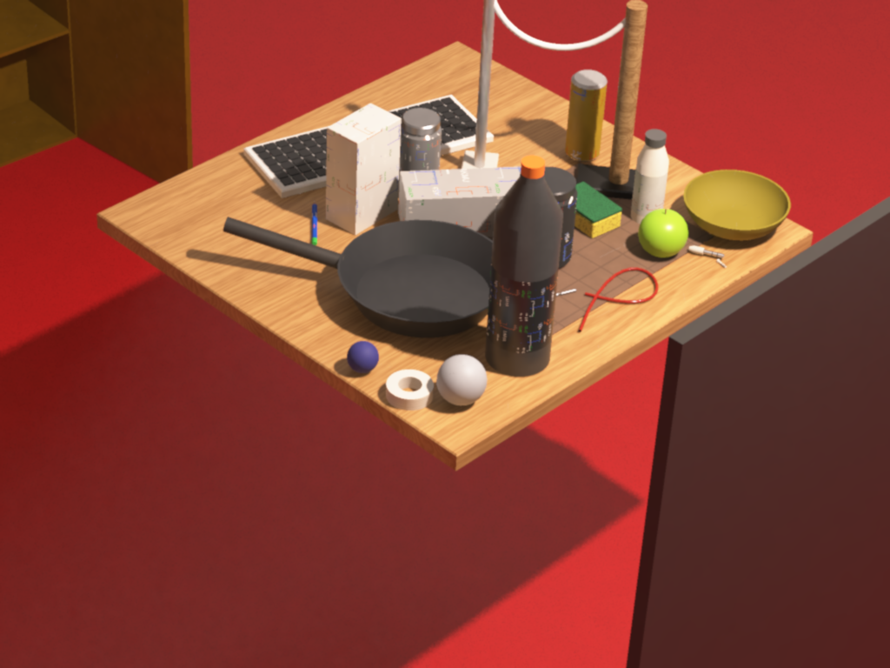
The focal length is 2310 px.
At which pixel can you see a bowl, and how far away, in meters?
(736, 203), 3.405 meters

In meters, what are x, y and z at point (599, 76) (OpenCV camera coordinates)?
(0.229, -0.381, 3.428)

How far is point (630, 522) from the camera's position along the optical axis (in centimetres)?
402.1

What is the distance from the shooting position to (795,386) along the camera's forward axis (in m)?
2.783

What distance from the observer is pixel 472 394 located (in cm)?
298.1

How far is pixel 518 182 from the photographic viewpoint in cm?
292.6

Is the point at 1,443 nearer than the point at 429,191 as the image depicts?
No

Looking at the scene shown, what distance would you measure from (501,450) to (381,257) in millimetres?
980

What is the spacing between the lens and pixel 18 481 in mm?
4036

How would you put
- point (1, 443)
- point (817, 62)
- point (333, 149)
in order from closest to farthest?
point (333, 149) → point (1, 443) → point (817, 62)

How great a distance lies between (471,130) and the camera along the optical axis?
3521 mm

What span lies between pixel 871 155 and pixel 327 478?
1593 mm

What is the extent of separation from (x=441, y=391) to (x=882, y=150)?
228.6 cm

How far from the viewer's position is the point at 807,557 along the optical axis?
120.20 inches

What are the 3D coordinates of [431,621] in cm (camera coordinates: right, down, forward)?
(-2.2, 47.3, 380.6)

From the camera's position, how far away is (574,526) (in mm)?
4006

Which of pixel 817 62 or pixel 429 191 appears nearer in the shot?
pixel 429 191

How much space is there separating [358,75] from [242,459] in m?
1.340
